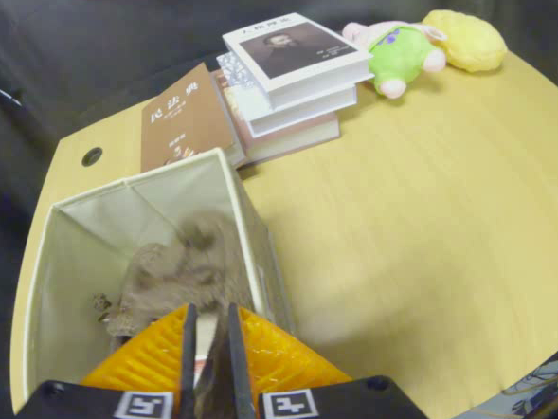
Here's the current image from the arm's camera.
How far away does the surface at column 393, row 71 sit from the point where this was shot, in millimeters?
That's 423 millimeters.

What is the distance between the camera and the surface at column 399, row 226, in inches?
Approximately 14.3 inches.

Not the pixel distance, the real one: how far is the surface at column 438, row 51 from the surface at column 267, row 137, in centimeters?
Best guess: 33.0 centimeters.

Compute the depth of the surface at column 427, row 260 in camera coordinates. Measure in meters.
About 0.333 meters.

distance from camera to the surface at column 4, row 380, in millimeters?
The surface at column 4, row 380 sits about 382 millimeters away.

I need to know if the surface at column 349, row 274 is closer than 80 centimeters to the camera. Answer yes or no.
yes

